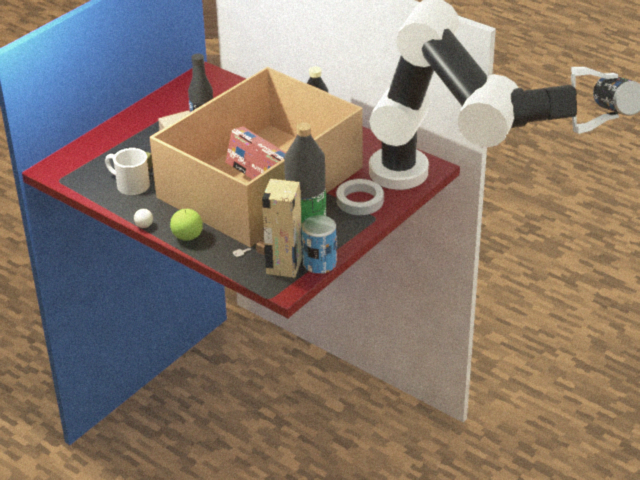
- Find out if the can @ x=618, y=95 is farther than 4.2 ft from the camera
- yes
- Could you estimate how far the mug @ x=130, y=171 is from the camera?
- 10.3 ft
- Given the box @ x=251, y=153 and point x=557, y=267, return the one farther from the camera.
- point x=557, y=267
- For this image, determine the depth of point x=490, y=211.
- 15.3 ft
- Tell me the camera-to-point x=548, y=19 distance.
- 18.8 ft
